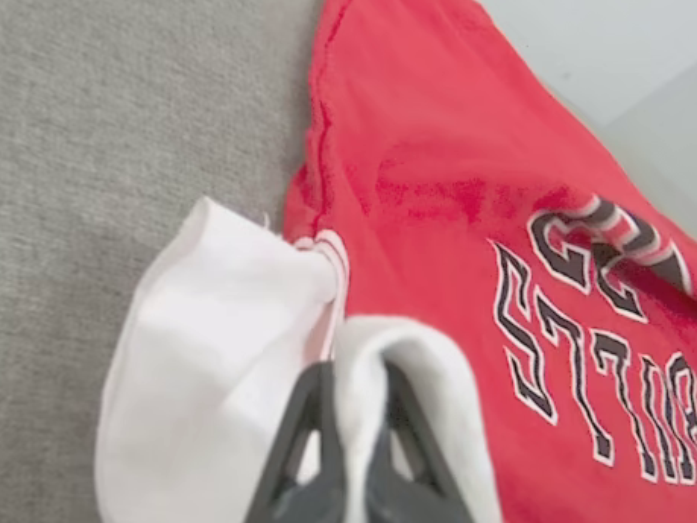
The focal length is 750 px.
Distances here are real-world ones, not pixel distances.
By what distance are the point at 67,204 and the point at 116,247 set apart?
1.4cm

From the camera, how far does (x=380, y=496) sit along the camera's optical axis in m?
0.076

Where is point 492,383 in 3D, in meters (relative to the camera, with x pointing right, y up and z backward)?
(0.045, -0.038, -0.230)

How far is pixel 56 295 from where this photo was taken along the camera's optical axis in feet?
0.501

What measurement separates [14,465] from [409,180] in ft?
0.515

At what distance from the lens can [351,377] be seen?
0.089 metres

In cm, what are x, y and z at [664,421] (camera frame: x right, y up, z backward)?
(13.1, -6.7, -30.5)

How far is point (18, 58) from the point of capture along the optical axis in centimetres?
17.4

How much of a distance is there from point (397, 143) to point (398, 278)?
0.052 metres

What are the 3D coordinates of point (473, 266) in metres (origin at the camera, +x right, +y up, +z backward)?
(0.044, -0.002, -0.262)

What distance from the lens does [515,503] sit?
0.714ft

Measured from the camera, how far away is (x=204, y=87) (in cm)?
21.1

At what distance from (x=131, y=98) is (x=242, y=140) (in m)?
0.033

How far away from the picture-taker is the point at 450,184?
26.6 centimetres

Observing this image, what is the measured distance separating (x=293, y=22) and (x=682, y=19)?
539 millimetres

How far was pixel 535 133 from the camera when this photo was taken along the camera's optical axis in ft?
1.141

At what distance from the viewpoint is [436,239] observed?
0.255m
